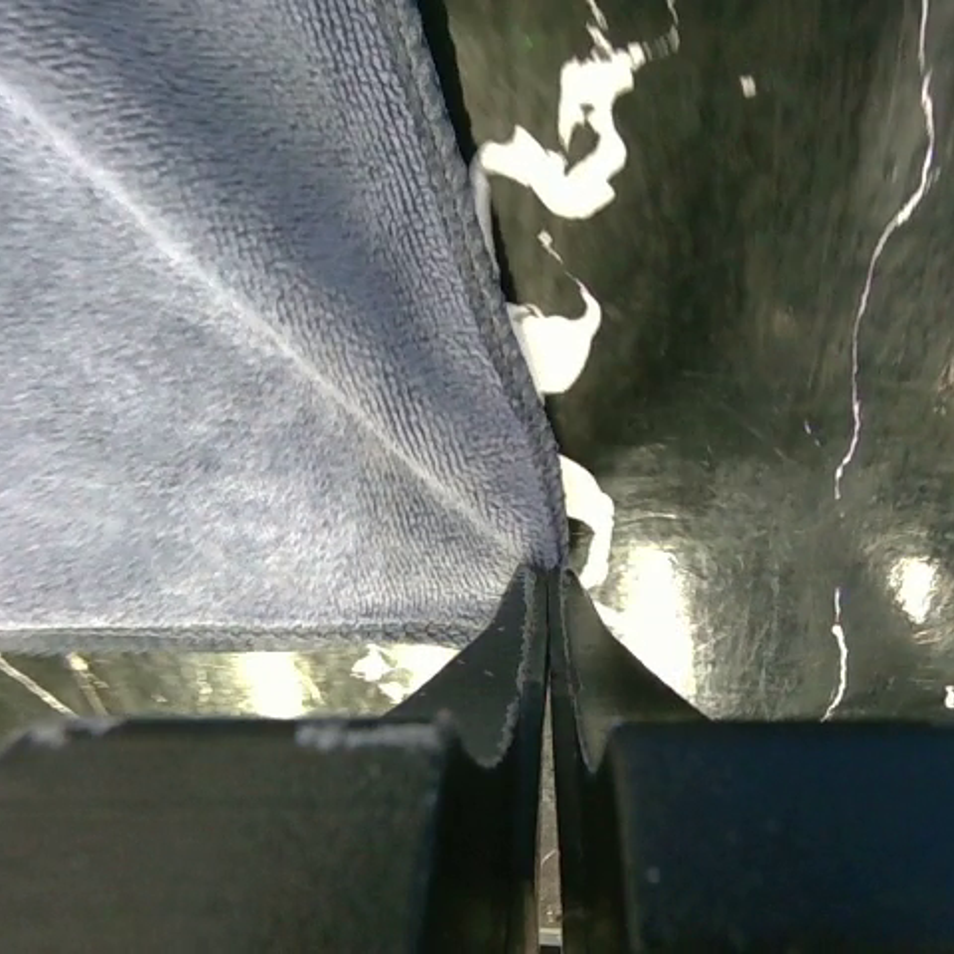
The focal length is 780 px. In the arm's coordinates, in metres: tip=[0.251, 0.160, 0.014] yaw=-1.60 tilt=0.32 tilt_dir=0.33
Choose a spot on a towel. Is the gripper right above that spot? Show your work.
Towel: at (227, 412)
Where the gripper would land: (551, 566)
Error right in the image ≈ -0.058 m
Error up in the image ≈ 0.033 m
Image right, in the arm's axes = (cos(yaw), sin(yaw)) = (cos(-1.60), sin(-1.60)) = (-0.029, -1.000)
Image up, in the arm's axes = (-sin(yaw), cos(yaw)) = (1.000, -0.029)
Move = error right * image right + error up * image up = -0.058 * (-0.029, -1.000) + 0.033 * (1.000, -0.029) = (0.035, 0.057) m
Goal = tip + move = (0.251, 0.160) + (0.035, 0.057) = (0.286, 0.217) m
Length of the move = sqrt(0.035^2 + 0.057^2) = 0.067 m
Lined up (within 0.02 m)? 0.067 >= 0.02, so no
